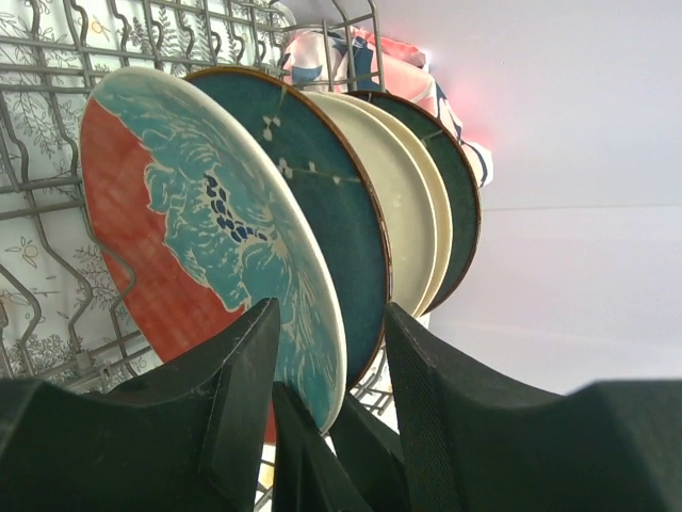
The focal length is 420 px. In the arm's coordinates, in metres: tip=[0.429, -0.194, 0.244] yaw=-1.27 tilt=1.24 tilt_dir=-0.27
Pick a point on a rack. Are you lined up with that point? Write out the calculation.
Rack: pixel (69, 335)
Spot straight below the gripper: (43, 294)
Gap right in the image ~ 0.017 m
Gap up in the image ~ -0.027 m
Image right, in the arm's axes = (cos(yaw), sin(yaw)) = (cos(-1.27), sin(-1.27)) = (0.296, -0.955)
Image up, in the arm's axes = (-sin(yaw), cos(yaw)) = (0.955, 0.296)
Move = gap right * image right + gap up * image up = 0.017 * (0.296, -0.955) + (-0.027) * (0.955, 0.296) = (-0.021, -0.024) m
Target = tip + move = (0.429, -0.194) + (-0.021, -0.024) = (0.408, -0.218) m
Distance to move = sqrt((-0.021)**2 + (-0.024)**2) = 0.032 m
Lined up (within 0.02 m)? 0.032 >= 0.02, so no
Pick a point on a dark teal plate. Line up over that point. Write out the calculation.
Dark teal plate: pixel (325, 175)
Spot straight below the gripper: (43, 294)
Gap right in the image ~ 0.054 m
Gap up in the image ~ 0.065 m
Image right, in the arm's axes = (cos(yaw), sin(yaw)) = (cos(-1.27), sin(-1.27)) = (0.296, -0.955)
Image up, in the arm's axes = (-sin(yaw), cos(yaw)) = (0.955, 0.296)
Move = gap right * image right + gap up * image up = 0.054 * (0.296, -0.955) + 0.065 * (0.955, 0.296) = (0.078, -0.032) m
Target = tip + move = (0.429, -0.194) + (0.078, -0.032) = (0.507, -0.226) m
Distance to move = sqrt(0.078**2 + (-0.032)**2) = 0.084 m
Already lined up (within 0.02 m)? 0.084 >= 0.02, so no
